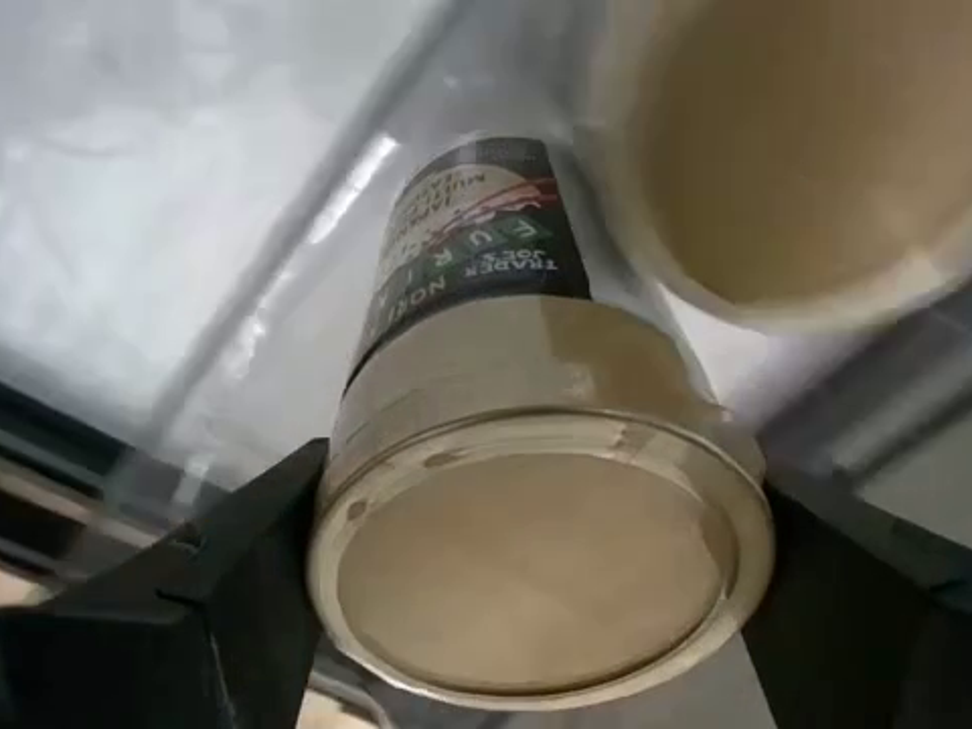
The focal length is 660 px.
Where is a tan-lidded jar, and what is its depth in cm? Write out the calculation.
Position in the image: (541, 557)
Opposite edges: (332, 457), (772, 557)
Apparent span = √((772 - 332)² + (557 - 457)²) = 451 px
Physical span ≈ 5.7 cm
Distance from the camera = focal length · physical span / apparent span = 660 · 5.7 / 451 = 8.3 cm
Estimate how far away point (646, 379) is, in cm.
7.9
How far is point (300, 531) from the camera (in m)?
0.08
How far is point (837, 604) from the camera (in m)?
0.07
